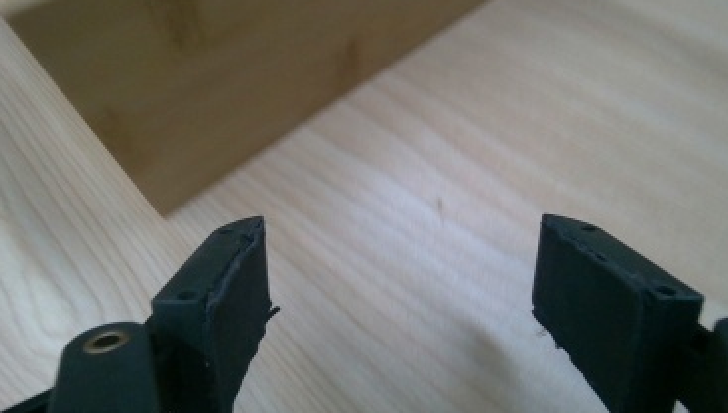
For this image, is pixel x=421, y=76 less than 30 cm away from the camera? Yes
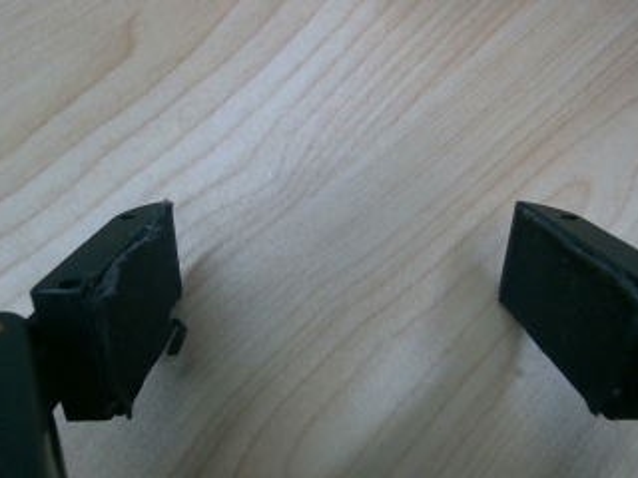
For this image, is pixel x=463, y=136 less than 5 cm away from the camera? No
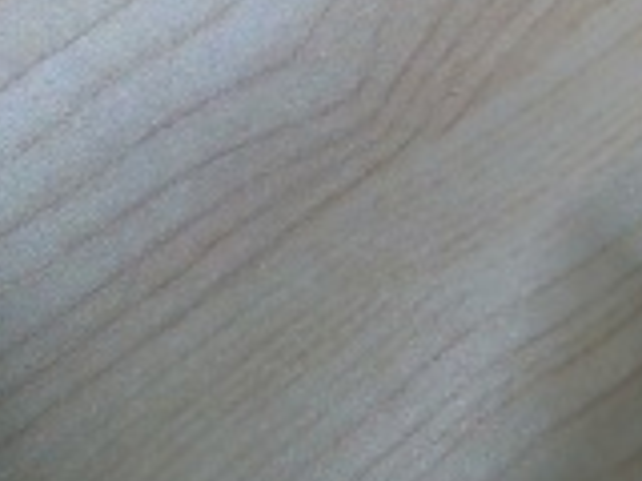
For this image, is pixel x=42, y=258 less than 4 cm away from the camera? No
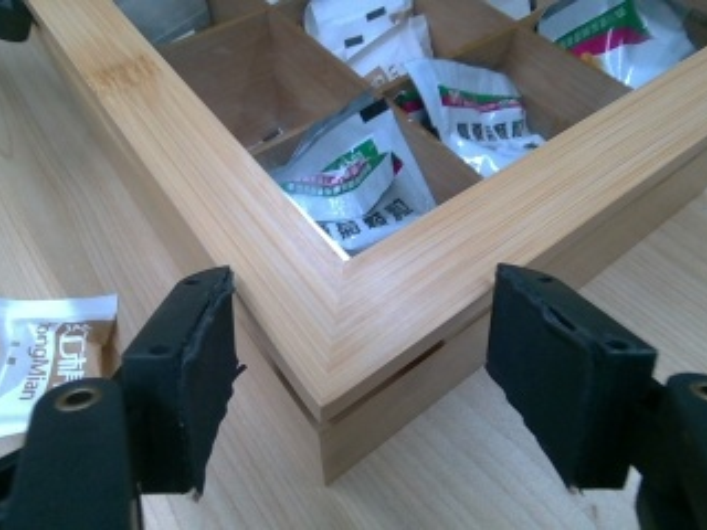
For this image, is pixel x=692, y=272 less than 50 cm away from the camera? Yes
